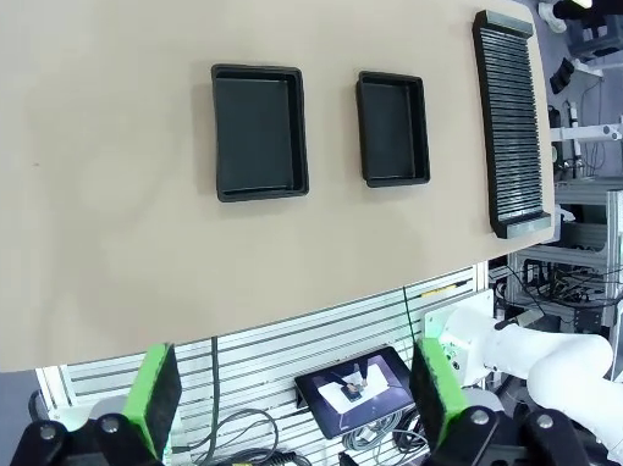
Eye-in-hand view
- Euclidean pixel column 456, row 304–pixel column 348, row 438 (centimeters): 41.5
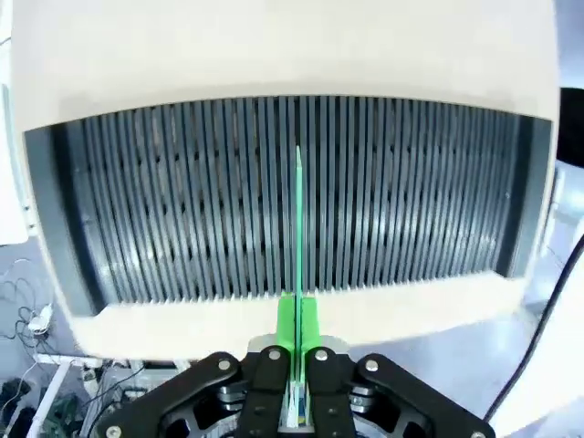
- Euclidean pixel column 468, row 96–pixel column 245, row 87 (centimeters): 21.1
